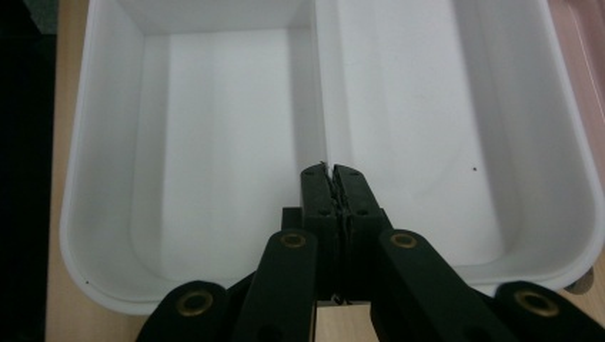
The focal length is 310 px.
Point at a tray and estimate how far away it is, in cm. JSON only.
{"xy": [221, 143], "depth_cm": 22.2}
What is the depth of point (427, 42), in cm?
24.2
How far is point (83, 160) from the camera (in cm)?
16.1
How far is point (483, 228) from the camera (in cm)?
20.5
